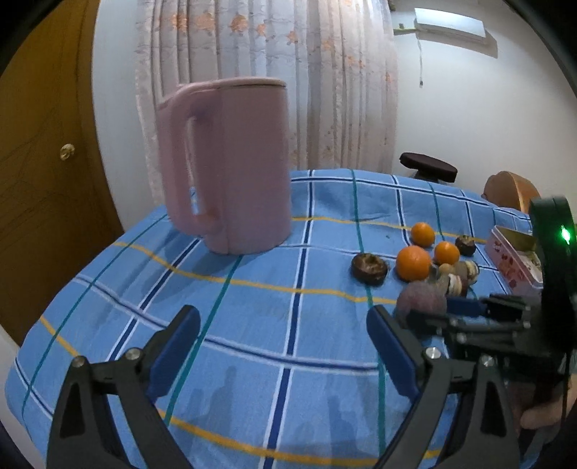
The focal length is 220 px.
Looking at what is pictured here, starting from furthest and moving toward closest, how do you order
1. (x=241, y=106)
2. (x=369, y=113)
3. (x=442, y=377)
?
(x=369, y=113)
(x=241, y=106)
(x=442, y=377)

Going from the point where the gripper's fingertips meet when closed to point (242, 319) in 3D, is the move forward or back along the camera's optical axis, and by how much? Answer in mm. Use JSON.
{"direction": "forward", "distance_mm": 64}

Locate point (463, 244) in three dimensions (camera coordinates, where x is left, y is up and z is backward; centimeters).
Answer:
(-28.4, 0.4, -25.9)

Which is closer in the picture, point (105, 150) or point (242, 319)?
point (242, 319)

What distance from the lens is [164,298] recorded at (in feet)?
0.67

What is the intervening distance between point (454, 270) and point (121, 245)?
436mm

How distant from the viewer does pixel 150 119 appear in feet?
1.78

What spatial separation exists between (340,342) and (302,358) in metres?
0.04

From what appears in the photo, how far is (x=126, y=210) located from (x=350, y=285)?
87.1cm

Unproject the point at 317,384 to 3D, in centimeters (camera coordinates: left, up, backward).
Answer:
(-2.7, -10.3, -14.1)

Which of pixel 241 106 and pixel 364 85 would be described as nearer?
pixel 241 106

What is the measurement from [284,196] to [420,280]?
195 mm

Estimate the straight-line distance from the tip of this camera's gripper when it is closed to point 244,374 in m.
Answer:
0.07

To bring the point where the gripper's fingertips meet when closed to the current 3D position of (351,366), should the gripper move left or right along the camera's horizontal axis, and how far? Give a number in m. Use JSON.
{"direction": "right", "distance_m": 0.056}

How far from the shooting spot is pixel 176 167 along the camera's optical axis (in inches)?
6.72

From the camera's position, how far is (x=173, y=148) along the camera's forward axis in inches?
6.33

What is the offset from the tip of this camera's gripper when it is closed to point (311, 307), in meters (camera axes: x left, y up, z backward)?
(-0.028, -0.023, -0.073)

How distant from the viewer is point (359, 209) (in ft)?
1.11

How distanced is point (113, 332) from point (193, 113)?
0.739 feet

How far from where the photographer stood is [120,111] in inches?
19.41

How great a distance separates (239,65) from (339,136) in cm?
87.8

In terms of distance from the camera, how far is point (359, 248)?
0.923ft

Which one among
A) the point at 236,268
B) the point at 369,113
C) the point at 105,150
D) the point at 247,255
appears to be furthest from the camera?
the point at 369,113

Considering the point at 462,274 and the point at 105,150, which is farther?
the point at 105,150

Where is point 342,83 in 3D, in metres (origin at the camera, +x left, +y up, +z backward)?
(-0.393, 1.066, -1.117)

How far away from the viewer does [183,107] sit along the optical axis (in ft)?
0.49

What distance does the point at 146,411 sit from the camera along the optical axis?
0.04 m
